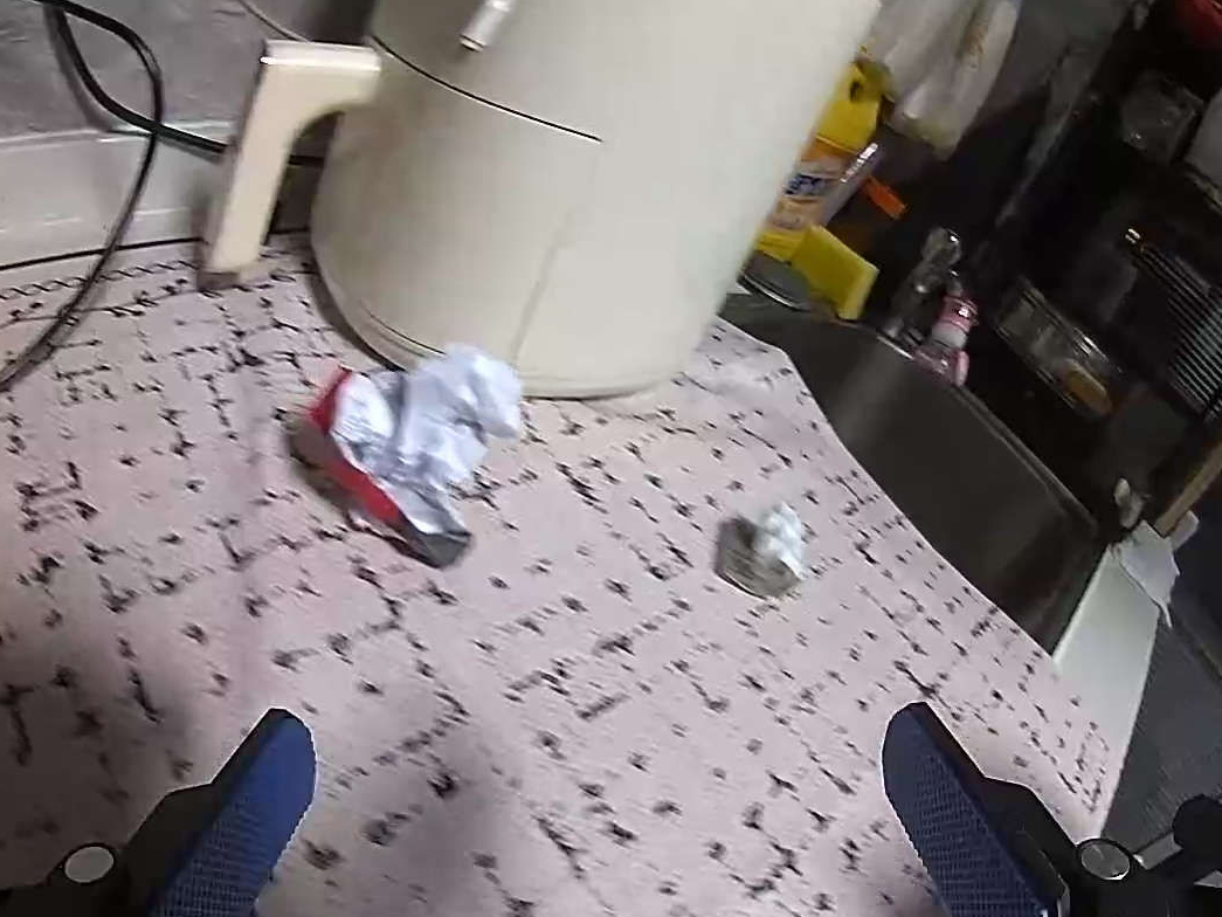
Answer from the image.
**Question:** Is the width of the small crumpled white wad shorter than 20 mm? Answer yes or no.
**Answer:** No

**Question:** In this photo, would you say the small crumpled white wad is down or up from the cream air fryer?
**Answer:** Down

